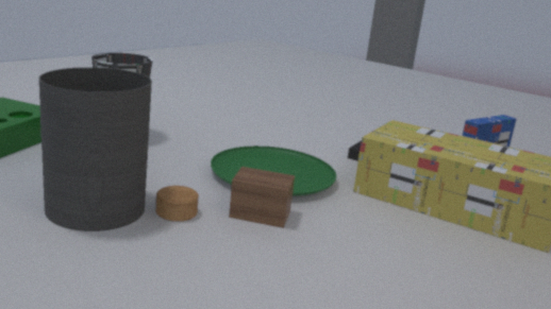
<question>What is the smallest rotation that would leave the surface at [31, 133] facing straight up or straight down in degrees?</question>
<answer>90 deg</answer>
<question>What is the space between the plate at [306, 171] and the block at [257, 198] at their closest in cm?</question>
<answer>1.3cm</answer>
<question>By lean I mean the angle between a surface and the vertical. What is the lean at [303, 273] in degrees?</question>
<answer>90 deg</answer>
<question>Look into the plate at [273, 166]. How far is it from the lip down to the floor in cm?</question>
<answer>0.8cm</answer>
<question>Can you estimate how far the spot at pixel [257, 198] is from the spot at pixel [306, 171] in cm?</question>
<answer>15.5cm</answer>
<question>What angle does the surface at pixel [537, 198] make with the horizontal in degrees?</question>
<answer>90 deg</answer>
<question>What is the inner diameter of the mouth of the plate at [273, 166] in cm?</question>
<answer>14.2cm</answer>
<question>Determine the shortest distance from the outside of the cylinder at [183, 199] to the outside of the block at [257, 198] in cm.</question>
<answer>3.0cm</answer>
